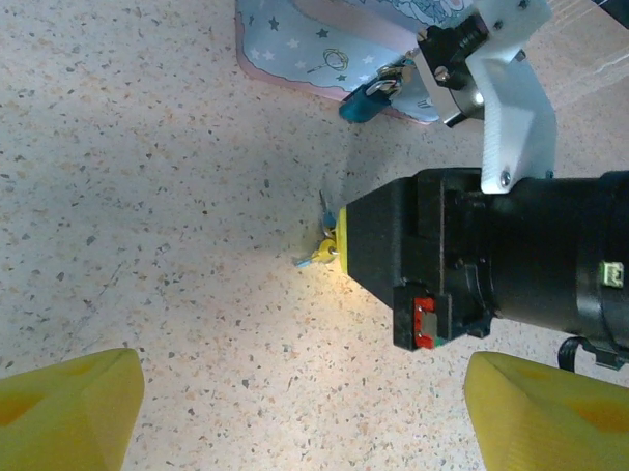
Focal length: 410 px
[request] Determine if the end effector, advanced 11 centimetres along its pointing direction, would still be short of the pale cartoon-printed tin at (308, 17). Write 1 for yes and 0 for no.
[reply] 1
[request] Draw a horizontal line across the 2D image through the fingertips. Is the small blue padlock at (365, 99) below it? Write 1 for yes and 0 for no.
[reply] 0.
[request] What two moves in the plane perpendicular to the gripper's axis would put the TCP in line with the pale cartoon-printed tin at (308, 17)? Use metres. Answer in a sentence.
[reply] The sideways and vertical offset from the gripper's axis to the pale cartoon-printed tin at (308, 17) is 0.001 metres right and 0.073 metres up.
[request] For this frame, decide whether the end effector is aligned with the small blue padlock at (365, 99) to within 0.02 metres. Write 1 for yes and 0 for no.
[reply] 0
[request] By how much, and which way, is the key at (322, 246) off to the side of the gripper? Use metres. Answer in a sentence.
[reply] Relative to the jaws, the side-to-side position of the key at (322, 246) is 0.011 metres right.
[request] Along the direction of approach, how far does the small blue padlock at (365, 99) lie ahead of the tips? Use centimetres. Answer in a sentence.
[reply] Moving straight along its axis, the tool tip reaches the level of the small blue padlock at (365, 99) after 19.4 centimetres.
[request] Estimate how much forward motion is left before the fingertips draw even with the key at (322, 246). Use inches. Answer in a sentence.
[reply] The approach-axis offset between the TCP and the key at (322, 246) is 5.1 inches.
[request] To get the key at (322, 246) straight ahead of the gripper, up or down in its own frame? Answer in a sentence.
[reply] In gripper coordinates, the vertical direction toward the key at (322, 246) is down.
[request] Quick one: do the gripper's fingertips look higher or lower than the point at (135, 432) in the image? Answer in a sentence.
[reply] In the image, the gripper's fingertips appear higher than the point at (135, 432).
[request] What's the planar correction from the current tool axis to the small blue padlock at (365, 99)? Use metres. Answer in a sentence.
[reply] The alignment correction needed for the small blue padlock at (365, 99) in the gripper's frame is 0.038 metres right and 0.027 metres up.
